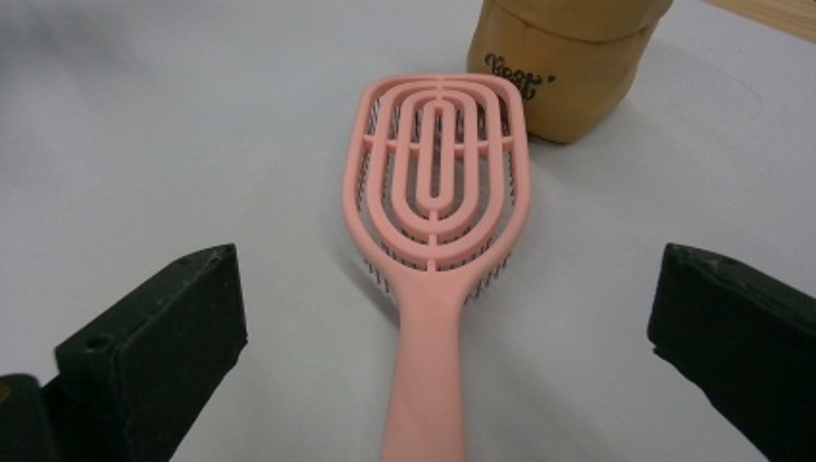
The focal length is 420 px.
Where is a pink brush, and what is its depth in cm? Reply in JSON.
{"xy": [437, 176], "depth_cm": 17.4}
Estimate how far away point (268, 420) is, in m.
0.149
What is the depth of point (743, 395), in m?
0.063
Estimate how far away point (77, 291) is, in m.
0.183
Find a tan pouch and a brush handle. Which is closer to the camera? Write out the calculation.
Tan pouch: at (562, 45), depth: about 17.2 cm
Brush handle: at (424, 437), depth: about 11.8 cm
Compare the depths: 11.8 < 17.2
Closer to the camera: brush handle
